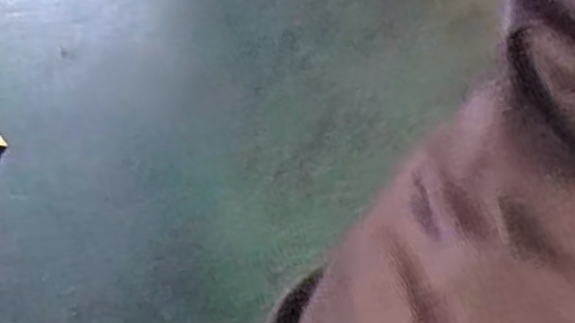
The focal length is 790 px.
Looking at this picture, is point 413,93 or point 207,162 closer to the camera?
point 207,162

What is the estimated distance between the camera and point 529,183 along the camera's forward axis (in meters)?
0.180

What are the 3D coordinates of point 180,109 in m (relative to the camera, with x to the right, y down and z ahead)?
(-0.055, -0.026, 0.402)

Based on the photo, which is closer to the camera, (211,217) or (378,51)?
(211,217)

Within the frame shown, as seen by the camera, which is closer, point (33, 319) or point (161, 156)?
point (33, 319)

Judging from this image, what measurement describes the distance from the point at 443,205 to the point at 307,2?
1.028ft

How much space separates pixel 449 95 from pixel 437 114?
1.5cm

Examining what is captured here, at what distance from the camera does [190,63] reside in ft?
1.408

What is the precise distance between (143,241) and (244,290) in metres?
0.051

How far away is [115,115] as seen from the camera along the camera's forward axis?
15.41 inches

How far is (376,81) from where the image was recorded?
44.0 cm

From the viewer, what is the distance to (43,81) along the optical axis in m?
0.402

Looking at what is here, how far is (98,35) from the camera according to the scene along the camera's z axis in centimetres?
43.1

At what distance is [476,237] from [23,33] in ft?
1.043

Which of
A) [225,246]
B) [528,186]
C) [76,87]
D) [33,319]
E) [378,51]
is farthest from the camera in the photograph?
[378,51]

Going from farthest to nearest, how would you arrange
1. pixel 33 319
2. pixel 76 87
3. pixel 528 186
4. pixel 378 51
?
1. pixel 378 51
2. pixel 76 87
3. pixel 33 319
4. pixel 528 186

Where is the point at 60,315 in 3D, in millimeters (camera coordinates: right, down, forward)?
(-91, 62, 314)

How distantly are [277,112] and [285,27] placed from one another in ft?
0.253

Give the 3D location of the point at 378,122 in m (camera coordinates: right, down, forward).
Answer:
(0.047, -0.021, 0.415)

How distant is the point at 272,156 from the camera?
0.391 metres

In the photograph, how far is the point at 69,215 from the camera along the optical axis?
1.147 feet

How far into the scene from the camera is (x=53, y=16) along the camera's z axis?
1.443 ft

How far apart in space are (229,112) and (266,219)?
0.070 m
